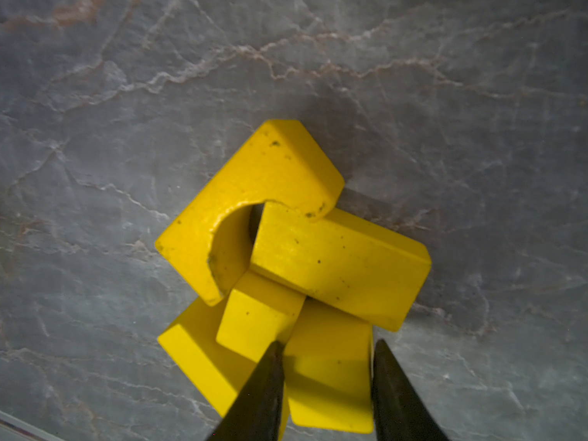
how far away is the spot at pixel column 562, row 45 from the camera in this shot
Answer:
Approximately 6.6 cm.
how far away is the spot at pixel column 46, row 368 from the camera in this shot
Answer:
Approximately 18.8 cm.
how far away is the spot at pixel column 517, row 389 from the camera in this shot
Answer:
Approximately 10.3 cm.
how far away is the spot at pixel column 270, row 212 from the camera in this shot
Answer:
Approximately 9.2 cm.
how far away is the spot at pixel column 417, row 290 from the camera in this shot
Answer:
Approximately 8.6 cm.
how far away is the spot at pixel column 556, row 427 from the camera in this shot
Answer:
Approximately 10.2 cm.
